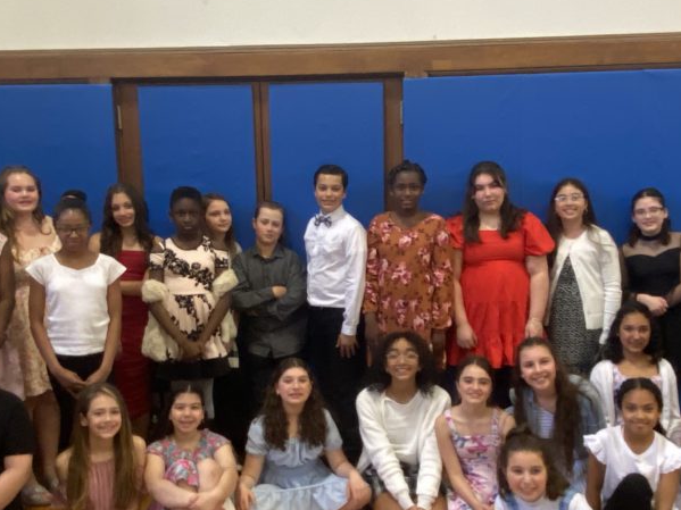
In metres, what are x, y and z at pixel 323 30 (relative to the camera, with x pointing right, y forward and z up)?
(-0.09, 3.97, 1.16)

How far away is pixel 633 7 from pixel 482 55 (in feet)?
2.65

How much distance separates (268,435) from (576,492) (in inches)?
48.1

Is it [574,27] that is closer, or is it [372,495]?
[372,495]

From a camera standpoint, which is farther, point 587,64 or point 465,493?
point 587,64

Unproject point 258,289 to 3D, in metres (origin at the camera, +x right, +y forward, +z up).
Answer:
(-0.38, 3.51, -0.16)

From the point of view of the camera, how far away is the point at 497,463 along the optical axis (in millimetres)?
2679

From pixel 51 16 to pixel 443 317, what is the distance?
2.59 m

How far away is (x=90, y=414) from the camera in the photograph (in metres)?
2.66

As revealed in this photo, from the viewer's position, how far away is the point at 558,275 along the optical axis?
3450 mm

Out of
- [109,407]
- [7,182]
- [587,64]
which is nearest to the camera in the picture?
[109,407]

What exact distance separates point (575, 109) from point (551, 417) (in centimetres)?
165

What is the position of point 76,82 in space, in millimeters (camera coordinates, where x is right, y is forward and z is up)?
(-1373, 4007, 895)

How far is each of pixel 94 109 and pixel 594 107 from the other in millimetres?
2534

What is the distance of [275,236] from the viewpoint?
3.60 metres

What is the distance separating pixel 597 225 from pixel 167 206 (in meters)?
2.21

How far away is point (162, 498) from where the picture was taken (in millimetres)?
2717

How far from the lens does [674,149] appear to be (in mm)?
3804

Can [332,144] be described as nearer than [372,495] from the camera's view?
No

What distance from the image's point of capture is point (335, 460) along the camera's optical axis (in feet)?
10.2

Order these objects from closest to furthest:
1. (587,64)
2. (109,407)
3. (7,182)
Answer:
(109,407) → (7,182) → (587,64)

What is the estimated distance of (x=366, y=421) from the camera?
3118 millimetres

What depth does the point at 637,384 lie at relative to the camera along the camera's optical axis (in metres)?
2.60
